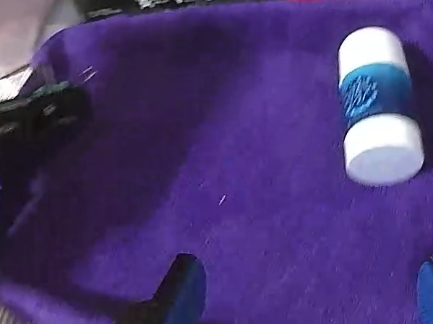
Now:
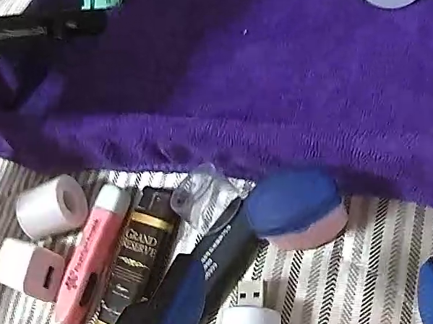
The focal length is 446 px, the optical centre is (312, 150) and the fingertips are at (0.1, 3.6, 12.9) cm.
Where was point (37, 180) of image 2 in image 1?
out of view
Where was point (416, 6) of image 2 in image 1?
[411, 183]
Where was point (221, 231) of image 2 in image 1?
out of view
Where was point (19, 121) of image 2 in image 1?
out of view
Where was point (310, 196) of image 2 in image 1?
out of view
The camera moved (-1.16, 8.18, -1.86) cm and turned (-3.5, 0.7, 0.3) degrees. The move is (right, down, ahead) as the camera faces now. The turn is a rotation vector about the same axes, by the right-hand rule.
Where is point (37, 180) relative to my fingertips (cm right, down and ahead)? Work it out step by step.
In image 1: out of view, so can't triangulate
Depth by eye ≈ 24.3 cm
Right of the camera ≈ -17.4 cm
Down from the camera ≈ 1.9 cm
Offset = (right, down, depth) − fingertips = (-17.4, 1.9, 24.3) − (0.1, 3.6, 12.9) = (-17.5, -1.7, 11.4) cm
Between the fingers? no
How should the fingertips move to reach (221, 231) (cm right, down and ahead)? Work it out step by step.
In image 1: out of view, so can't triangulate
Depth by eye ≈ 18.5 cm
Right of the camera ≈ -3.9 cm
Down from the camera ≈ 3.5 cm
Offset = (right, down, depth) − fingertips = (-3.9, 3.5, 18.5) − (0.1, 3.6, 12.9) = (-4.0, -0.1, 5.6) cm
Between the fingers? no
